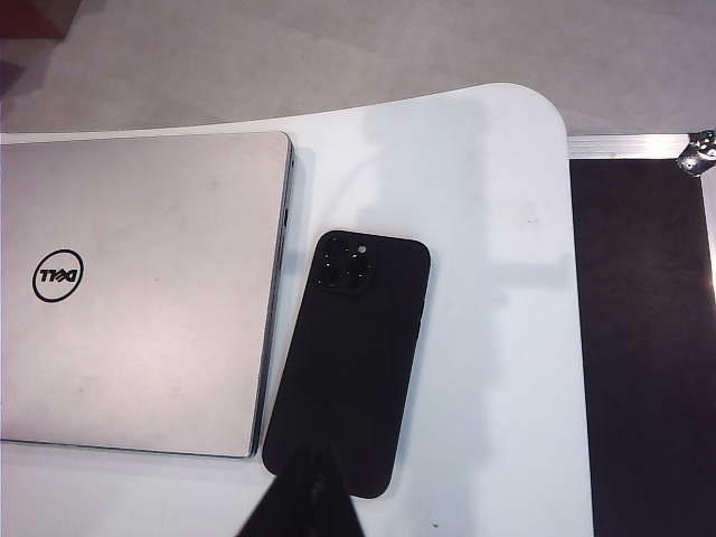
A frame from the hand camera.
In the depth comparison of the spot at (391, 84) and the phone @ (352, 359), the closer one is the phone @ (352, 359).
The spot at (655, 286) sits 19.1 inches from the camera.
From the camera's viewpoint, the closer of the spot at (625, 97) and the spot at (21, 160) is the spot at (21, 160).
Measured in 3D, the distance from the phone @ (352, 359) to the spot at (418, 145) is 6.5 inches.
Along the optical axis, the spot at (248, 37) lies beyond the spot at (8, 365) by 40.1 inches.
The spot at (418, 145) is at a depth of 14.8 inches.
